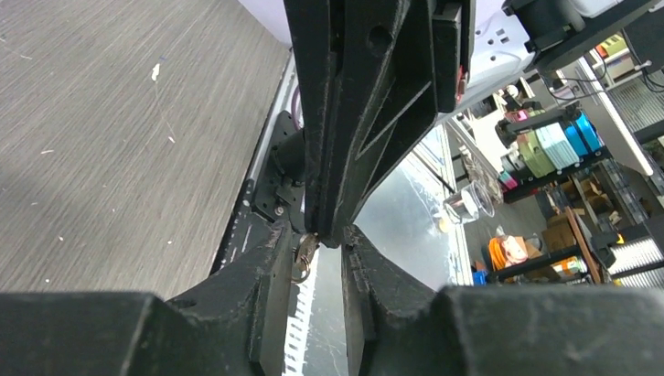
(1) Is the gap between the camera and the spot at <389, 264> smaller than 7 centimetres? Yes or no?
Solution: No.
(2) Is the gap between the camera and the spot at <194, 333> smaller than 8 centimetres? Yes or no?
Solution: Yes.
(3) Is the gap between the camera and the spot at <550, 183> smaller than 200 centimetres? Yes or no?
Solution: No.
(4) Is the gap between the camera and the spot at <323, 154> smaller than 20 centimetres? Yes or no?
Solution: Yes.
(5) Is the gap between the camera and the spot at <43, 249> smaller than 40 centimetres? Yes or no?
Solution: Yes.
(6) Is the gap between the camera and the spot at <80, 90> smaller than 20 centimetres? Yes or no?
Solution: No.
